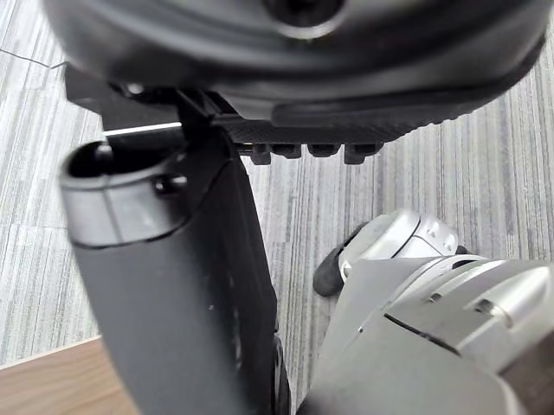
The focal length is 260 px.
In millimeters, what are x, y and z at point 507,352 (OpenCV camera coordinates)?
(71, 44, 81)

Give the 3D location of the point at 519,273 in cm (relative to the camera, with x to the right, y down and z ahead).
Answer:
(9.0, 2.3, 9.9)

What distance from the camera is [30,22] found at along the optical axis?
2.872ft

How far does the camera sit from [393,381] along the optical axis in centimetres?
9.0

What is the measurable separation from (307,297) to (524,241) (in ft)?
1.394

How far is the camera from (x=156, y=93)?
0.167ft

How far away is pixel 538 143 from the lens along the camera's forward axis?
0.486 m

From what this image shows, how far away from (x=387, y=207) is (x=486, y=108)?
0.894ft

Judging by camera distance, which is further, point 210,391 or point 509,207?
point 509,207

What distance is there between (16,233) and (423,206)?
118.9 centimetres

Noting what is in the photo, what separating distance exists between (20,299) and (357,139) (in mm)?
1143

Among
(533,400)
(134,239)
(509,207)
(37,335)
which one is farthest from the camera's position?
(37,335)

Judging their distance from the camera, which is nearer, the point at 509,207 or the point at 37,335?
the point at 509,207

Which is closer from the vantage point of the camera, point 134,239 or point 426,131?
point 134,239

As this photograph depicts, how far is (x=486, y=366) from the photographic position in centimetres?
7.9

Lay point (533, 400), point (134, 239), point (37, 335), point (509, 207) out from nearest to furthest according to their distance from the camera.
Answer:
1. point (134, 239)
2. point (533, 400)
3. point (509, 207)
4. point (37, 335)

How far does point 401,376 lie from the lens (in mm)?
90

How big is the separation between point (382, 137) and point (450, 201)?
52.0 cm

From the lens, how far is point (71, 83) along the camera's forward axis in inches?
1.93

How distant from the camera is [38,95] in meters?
0.849

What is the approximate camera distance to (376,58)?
0.045 metres

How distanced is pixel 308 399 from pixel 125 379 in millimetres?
79

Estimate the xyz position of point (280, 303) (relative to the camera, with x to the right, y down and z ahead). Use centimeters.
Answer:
(-0.8, 20.2, 58.6)
